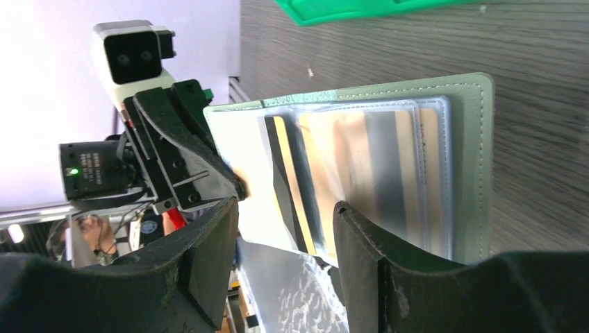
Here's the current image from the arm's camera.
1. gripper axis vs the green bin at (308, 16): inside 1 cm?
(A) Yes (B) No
B
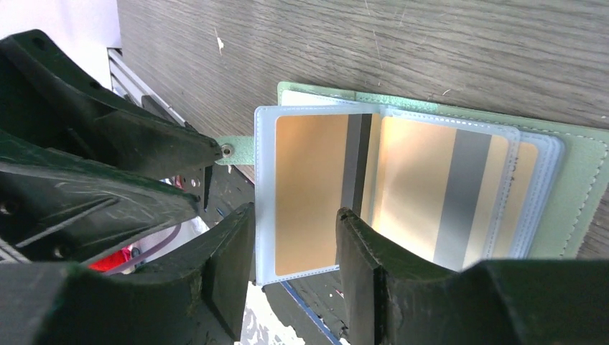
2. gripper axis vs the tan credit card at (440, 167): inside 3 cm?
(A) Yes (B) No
B
